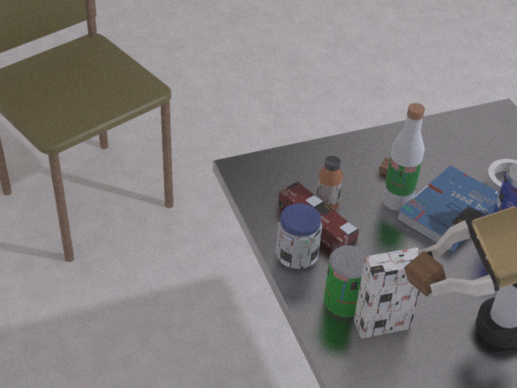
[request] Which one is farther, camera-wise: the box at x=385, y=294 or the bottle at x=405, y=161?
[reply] the bottle
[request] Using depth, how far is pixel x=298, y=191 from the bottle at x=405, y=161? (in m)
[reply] 0.21 m
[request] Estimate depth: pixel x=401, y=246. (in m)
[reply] 1.64 m
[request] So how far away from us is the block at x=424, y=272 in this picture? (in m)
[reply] 1.11 m
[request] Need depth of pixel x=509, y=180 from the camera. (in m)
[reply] 1.57 m
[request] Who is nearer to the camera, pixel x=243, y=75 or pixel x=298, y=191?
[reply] pixel x=298, y=191
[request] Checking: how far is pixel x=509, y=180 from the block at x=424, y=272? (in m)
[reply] 0.54 m
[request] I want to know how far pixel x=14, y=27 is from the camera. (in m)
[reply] 2.54 m
